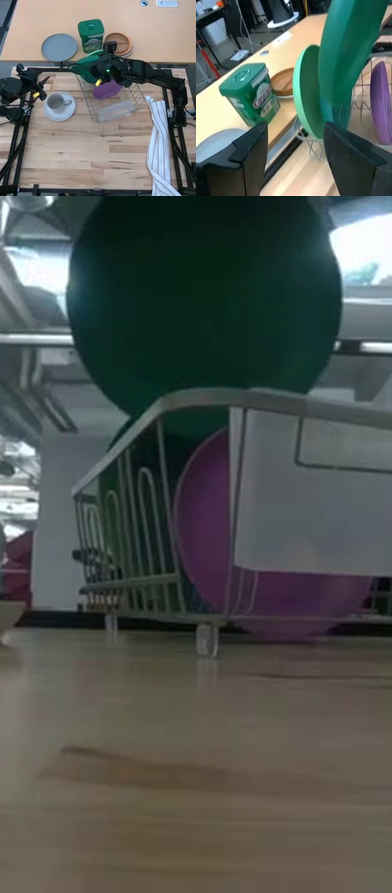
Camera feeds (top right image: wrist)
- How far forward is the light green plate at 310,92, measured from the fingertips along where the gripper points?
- 0.27 meters
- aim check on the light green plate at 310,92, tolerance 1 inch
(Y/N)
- N
